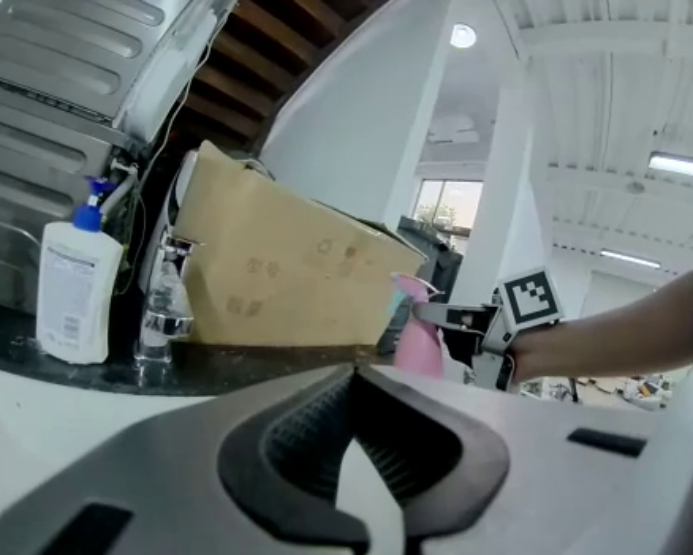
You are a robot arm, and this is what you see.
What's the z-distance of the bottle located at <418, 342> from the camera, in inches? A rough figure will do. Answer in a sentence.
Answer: The distance between the lens and the bottle located at <418, 342> is 13 in.
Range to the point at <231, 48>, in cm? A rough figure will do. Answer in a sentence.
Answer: From the viewpoint of this photo, the point at <231, 48> is 110 cm away.
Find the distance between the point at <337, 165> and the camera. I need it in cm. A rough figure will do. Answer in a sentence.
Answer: The distance between the lens and the point at <337, 165> is 111 cm.
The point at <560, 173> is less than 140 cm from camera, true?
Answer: no
